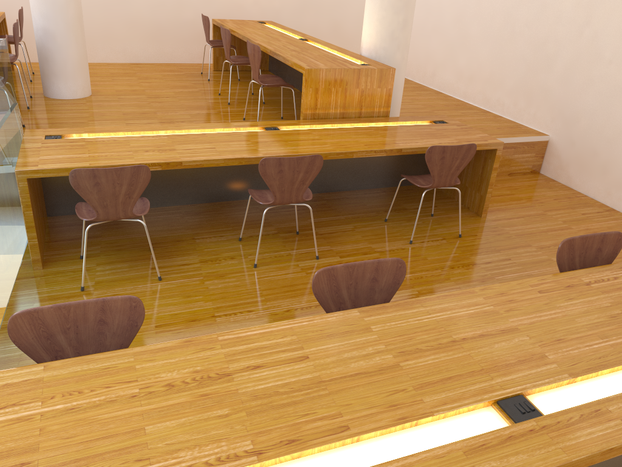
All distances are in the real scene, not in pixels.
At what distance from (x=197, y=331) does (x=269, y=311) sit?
40 cm

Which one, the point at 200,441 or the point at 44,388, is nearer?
the point at 200,441

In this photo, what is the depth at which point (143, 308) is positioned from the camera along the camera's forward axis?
1723 millimetres

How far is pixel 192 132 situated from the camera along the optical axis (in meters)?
3.68

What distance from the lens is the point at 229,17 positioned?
707 centimetres

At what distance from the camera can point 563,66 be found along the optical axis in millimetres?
4885

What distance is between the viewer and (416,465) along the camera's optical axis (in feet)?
4.29

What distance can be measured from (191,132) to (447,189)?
2185 mm

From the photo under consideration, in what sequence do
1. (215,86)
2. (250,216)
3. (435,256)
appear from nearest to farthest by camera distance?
1. (435,256)
2. (250,216)
3. (215,86)

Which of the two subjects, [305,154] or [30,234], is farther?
[305,154]

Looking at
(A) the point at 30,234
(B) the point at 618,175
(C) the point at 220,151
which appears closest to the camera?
(A) the point at 30,234

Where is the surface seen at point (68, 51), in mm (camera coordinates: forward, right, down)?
(4889, -2202, -1646)

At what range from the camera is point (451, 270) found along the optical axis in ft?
11.2

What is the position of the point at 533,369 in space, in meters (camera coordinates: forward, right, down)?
(1.66, 0.68, 0.42)

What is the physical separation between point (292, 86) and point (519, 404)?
138 inches

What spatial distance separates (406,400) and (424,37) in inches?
243

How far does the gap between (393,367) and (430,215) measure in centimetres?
268

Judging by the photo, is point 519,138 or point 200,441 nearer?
point 200,441

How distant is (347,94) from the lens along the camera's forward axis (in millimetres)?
4167

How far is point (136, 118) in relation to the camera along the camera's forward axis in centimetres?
463

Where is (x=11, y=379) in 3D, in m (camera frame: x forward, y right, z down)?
(1.47, -0.82, 0.40)

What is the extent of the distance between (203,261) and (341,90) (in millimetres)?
1756

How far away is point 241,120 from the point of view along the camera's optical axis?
483 cm
